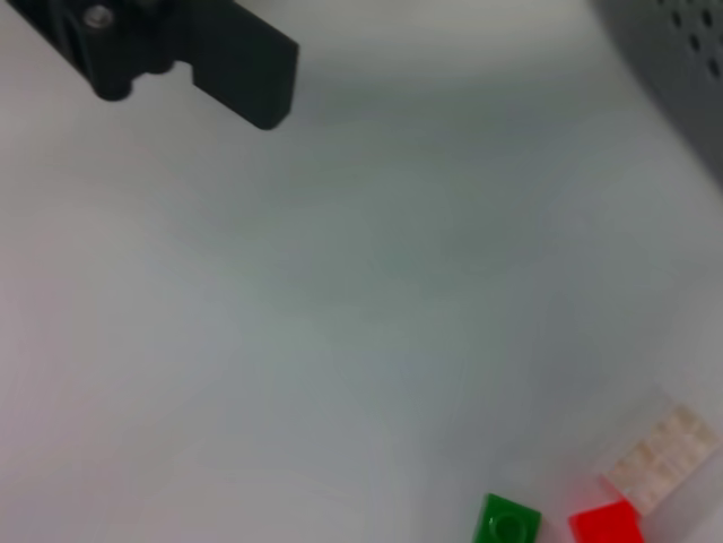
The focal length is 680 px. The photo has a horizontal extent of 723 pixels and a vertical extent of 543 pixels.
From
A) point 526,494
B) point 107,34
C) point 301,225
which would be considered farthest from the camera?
point 301,225

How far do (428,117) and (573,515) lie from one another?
5.65 inches

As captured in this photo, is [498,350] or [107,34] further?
[498,350]

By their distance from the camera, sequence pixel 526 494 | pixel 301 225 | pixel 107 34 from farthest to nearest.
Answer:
pixel 301 225, pixel 526 494, pixel 107 34

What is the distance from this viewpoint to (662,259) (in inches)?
8.91

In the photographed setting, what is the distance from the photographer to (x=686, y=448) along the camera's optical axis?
0.205 meters

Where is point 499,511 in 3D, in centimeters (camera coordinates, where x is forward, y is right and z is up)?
(20.1, 3.8, -6.9)

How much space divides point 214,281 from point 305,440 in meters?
0.064

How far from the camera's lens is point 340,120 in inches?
10.07

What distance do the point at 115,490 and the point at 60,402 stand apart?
0.036 m

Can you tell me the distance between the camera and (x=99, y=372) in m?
0.229

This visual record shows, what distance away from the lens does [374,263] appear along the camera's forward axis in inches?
9.23

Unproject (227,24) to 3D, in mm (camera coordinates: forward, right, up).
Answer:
(143, -29, 52)

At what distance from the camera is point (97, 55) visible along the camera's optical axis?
14.2 cm

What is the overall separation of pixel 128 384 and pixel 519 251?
13.7 centimetres

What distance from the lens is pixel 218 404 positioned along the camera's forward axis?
222 mm

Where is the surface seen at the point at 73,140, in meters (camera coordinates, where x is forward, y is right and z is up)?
(0.262, -0.111, 0.050)

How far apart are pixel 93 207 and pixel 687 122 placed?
0.678 feet

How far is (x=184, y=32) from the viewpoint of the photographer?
0.492 feet

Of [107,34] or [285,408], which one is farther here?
[285,408]

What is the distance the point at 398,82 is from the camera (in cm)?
26.0

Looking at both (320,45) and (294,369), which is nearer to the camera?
(294,369)

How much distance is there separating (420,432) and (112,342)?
10.8cm
